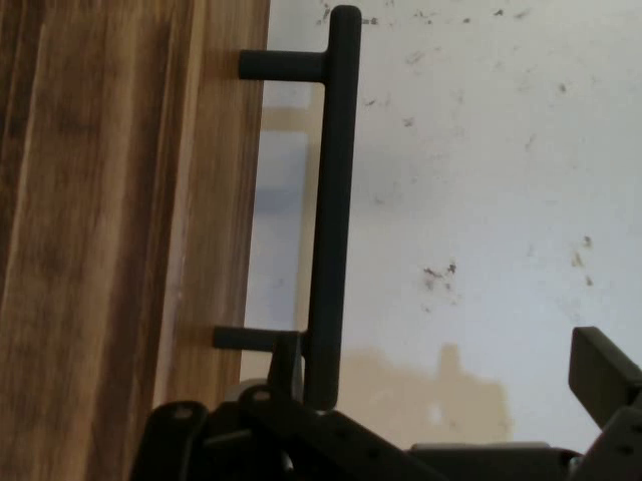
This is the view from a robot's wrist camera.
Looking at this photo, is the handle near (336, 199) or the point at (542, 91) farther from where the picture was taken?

point at (542, 91)

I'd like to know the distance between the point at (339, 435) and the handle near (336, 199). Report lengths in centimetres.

16.3

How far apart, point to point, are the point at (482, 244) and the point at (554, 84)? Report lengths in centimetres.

9.7

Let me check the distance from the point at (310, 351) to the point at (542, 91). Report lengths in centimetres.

19.7

